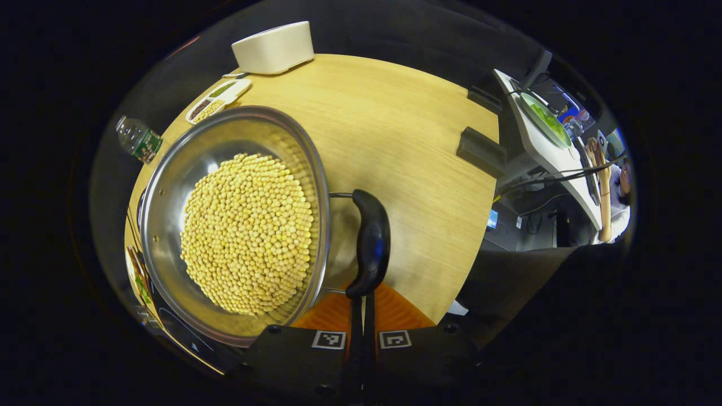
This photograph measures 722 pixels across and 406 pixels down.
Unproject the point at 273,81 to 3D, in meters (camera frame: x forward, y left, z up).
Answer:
(0.226, 0.162, 0.261)

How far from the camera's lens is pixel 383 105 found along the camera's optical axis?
0.208m

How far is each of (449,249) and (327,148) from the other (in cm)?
17.7

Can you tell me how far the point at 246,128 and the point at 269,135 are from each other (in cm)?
3.4

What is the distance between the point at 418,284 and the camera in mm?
149

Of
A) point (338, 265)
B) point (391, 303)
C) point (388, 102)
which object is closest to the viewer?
point (391, 303)

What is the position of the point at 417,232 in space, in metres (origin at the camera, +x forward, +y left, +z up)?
(0.163, -0.054, -0.030)

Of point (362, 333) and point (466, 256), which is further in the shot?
point (466, 256)

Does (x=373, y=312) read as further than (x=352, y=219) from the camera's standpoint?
No

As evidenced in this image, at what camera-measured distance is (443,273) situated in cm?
15.1

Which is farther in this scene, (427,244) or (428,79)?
(428,79)

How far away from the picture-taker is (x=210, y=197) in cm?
14.7

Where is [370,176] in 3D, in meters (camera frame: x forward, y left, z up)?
(0.178, -0.010, 0.032)

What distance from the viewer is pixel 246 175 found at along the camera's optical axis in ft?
0.528

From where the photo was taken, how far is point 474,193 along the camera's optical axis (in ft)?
0.575

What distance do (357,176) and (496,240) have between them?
3.317ft

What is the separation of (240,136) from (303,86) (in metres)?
0.150

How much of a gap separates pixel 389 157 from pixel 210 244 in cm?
22.6

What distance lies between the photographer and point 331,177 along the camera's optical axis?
0.177 m

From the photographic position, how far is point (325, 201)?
0.372ft

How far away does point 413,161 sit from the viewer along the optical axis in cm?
18.4

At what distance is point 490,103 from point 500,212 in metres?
0.885

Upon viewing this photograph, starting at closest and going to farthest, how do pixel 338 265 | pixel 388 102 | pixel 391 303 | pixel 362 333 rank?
pixel 362 333 < pixel 391 303 < pixel 338 265 < pixel 388 102
